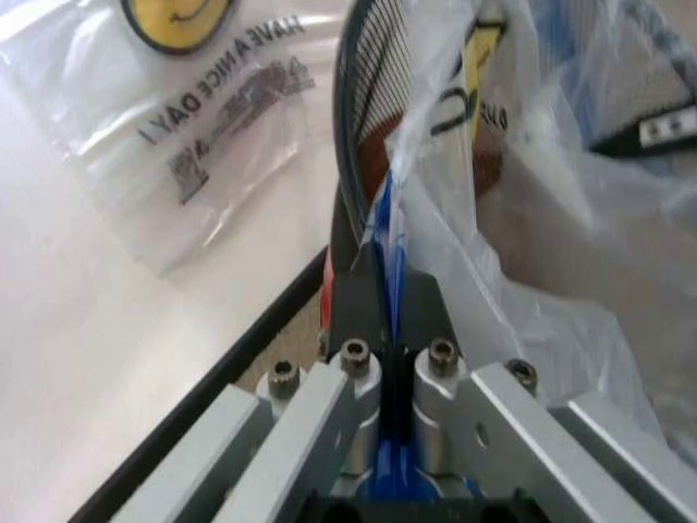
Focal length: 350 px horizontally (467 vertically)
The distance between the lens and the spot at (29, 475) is 41.1cm.
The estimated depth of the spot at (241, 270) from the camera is 51.0cm.
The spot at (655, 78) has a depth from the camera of 22.3cm.
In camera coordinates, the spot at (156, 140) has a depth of 33.9cm.
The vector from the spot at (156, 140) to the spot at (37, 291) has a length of 16.2cm.
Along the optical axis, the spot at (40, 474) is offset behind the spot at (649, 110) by 19.1cm.
